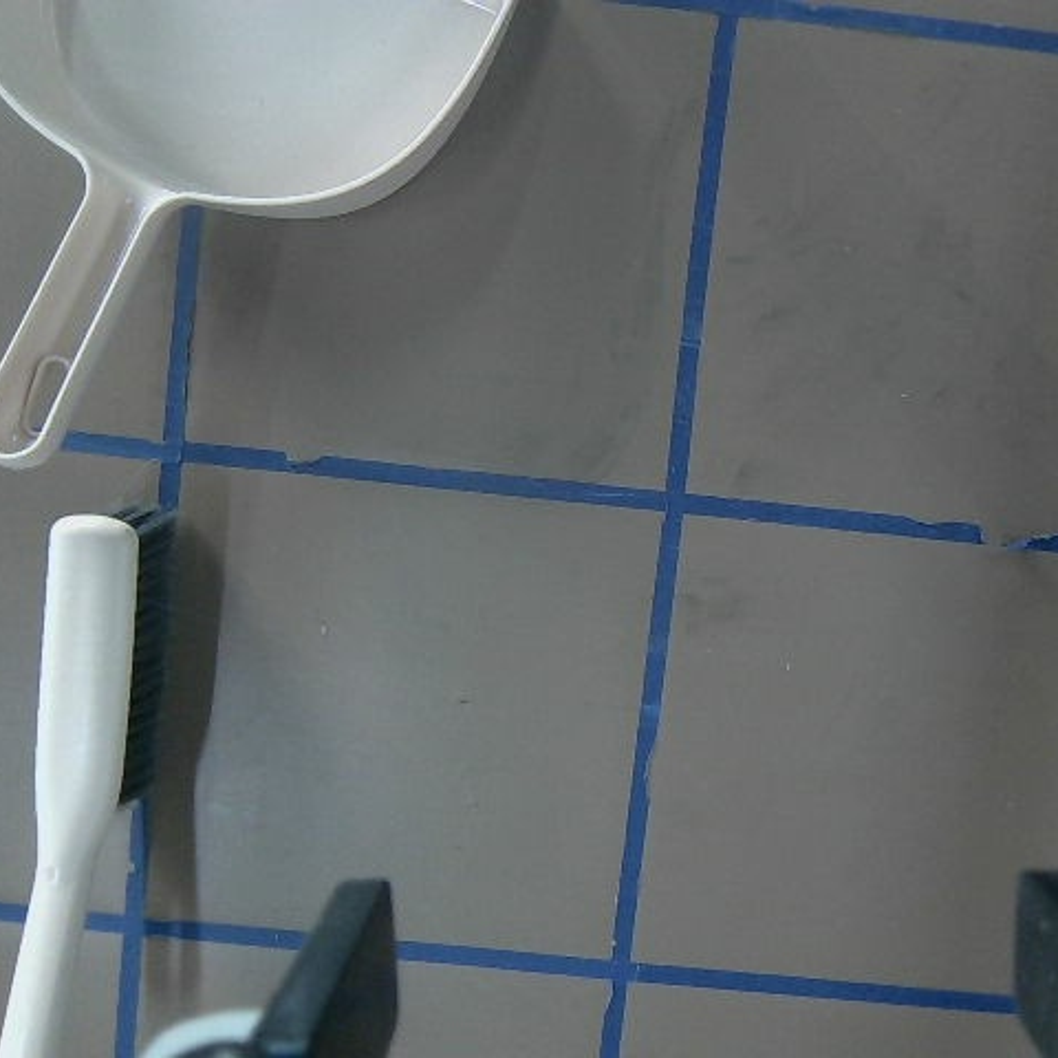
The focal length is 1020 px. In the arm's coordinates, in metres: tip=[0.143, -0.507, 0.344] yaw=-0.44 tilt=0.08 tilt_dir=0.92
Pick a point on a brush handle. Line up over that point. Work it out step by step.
Brush handle: at (93, 560)
Where the gripper would land: (639, 638)
Gap right in the picture: about -0.237 m
Gap up in the picture: about 0.045 m
Picture right, in the arm's axes = (cos(yaw), sin(yaw)) = (cos(-0.44), sin(-0.44)) = (0.905, -0.426)
Picture up, in the arm's axes = (-sin(yaw), cos(yaw)) = (0.426, 0.905)
Move = gap right * picture right + gap up * picture up = -0.237 * (0.905, -0.426) + 0.045 * (0.426, 0.905) = (-0.195, 0.142) m
Goal = tip + move = (0.143, -0.507) + (-0.195, 0.142) = (-0.052, -0.365) m
Distance to move = sqrt((-0.195)^2 + 0.142^2) = 0.241 m
Lined up before the move (within 0.02 m)? 0.241 >= 0.02, so no
